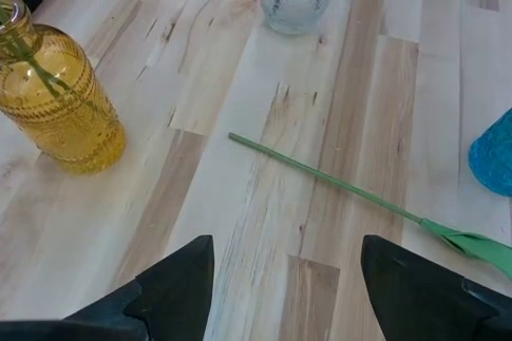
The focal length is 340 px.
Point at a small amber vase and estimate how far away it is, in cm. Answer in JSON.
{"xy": [36, 78], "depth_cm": 20.3}
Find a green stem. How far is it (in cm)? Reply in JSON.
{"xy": [243, 140], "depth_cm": 29.9}
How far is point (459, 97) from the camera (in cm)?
33.4
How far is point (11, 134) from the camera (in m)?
0.29
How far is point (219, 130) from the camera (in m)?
0.30
